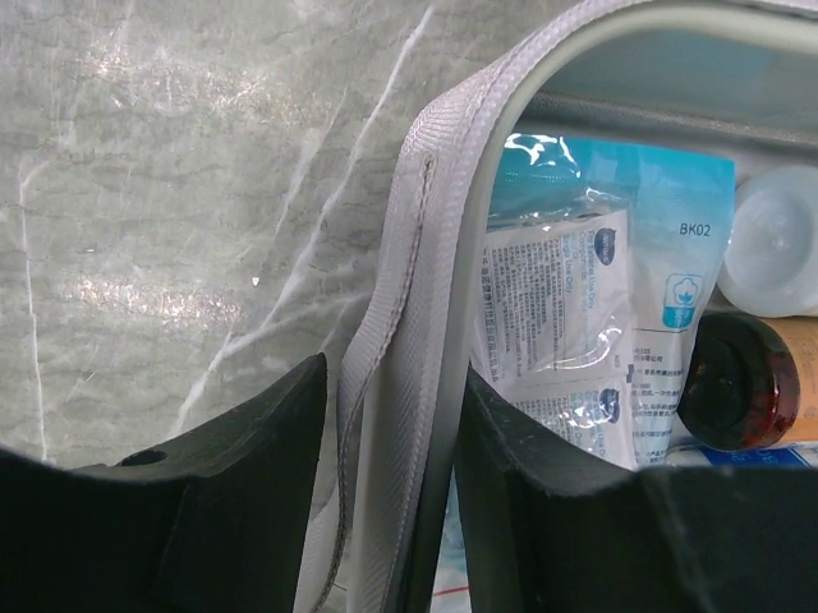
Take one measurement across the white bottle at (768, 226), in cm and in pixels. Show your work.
Actual span ≈ 4.6 cm
Endpoints: (768, 173), (768, 316)
Span in the image = 316 - 173 = 143 px
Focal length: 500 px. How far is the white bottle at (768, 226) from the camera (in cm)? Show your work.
Distance = focal length × actual span / span in the image = 500 × 4.6 / 143 = 16.1 cm
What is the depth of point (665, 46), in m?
0.112
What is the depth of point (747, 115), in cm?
15.7
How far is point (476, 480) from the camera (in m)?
0.094
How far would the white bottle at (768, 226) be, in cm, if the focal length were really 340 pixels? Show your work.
Distance = focal length × actual span / span in the image = 340 × 4.6 / 143 = 10.9 cm
